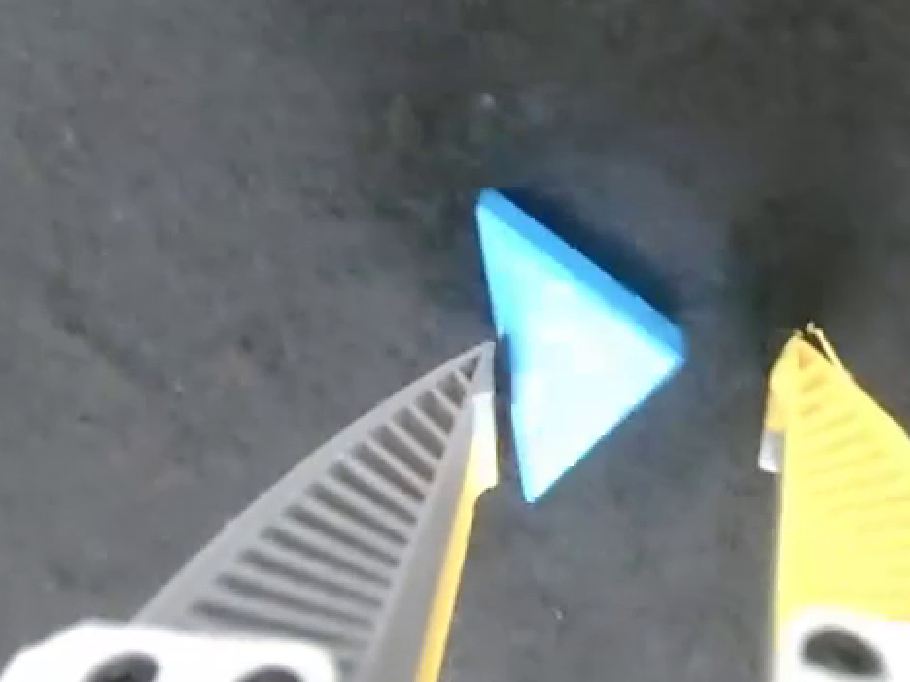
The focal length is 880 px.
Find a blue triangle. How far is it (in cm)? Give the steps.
Location: (574, 342)
Edges: (507, 345), (667, 318)
Span in the image = sqrt((667 - 507)**2 + (345 - 318)**2) = 162 px
Physical span ~ 2.2 cm
Depth = focal length * physical span / span in the image = 880 * 2.2 / 162 = 12.0 cm
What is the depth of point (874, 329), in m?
0.123
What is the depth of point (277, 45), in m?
0.109
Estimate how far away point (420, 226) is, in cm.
11.9
